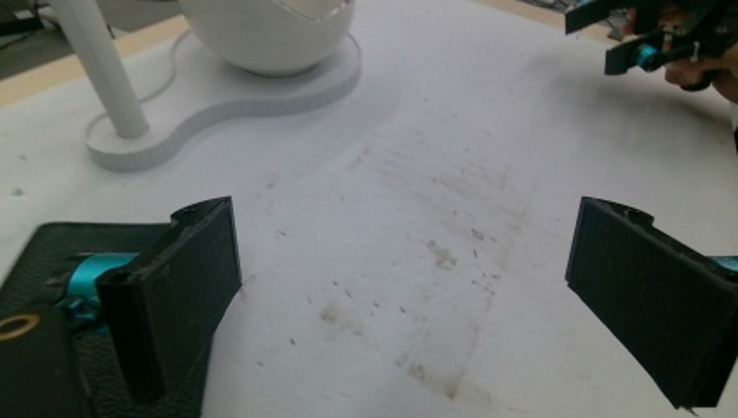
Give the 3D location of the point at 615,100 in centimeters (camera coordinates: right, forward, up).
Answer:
(24.3, 37.0, 10.8)

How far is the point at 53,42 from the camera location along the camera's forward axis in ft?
5.04

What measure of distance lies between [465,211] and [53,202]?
0.840 feet

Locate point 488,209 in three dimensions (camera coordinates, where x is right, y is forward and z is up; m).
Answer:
(0.080, 0.255, 0.000)

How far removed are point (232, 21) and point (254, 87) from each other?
5.5cm

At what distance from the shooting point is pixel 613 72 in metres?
0.31

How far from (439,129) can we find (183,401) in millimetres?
251

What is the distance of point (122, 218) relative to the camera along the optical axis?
22.3 cm

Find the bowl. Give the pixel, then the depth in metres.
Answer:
(268,33), 0.263 metres

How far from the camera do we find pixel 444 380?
0.18 metres

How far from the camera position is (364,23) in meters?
0.43

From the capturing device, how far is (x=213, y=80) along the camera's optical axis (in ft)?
1.00

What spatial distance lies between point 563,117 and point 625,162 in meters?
0.07

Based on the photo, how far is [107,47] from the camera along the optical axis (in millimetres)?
213

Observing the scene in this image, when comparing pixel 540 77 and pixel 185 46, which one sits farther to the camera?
pixel 540 77

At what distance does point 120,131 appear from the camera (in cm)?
24.7

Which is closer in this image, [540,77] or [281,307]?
[281,307]

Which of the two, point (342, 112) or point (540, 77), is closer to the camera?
point (342, 112)

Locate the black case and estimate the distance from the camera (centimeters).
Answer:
(103, 375), 14.5 centimeters
